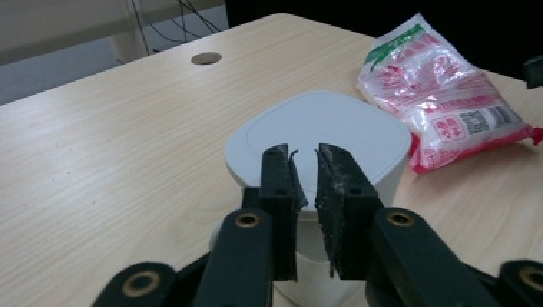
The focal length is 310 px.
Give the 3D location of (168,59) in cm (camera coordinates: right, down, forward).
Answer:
(-16.5, -15.1, 49.9)

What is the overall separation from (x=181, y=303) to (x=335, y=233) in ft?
0.135

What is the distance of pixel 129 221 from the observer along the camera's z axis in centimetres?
25.9

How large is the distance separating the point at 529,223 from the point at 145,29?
161.8cm

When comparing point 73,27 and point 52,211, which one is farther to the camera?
point 73,27

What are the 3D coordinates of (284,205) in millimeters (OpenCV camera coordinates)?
(3, 13, 79)

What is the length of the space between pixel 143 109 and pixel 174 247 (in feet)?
0.695

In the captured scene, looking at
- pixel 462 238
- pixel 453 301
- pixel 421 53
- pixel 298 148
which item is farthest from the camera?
pixel 421 53

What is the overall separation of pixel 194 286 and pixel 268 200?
0.084ft

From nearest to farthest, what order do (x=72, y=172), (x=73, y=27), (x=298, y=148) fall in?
(x=298, y=148)
(x=72, y=172)
(x=73, y=27)

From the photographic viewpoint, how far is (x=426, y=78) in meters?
0.354

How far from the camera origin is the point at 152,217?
0.262 m

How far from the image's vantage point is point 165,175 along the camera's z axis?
29.8cm

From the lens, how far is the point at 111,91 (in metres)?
0.426

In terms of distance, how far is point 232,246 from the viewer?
6.3 centimetres

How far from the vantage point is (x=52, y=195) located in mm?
283

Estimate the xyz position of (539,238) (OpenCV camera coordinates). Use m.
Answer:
(0.206, 0.065, 0.233)

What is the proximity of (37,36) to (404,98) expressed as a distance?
1.493m

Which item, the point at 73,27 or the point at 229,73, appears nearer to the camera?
the point at 229,73

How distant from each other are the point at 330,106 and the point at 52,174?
0.925 feet

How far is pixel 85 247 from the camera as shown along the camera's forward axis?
9.54 inches

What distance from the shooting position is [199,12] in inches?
62.95

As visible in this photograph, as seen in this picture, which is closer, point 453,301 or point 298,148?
point 453,301
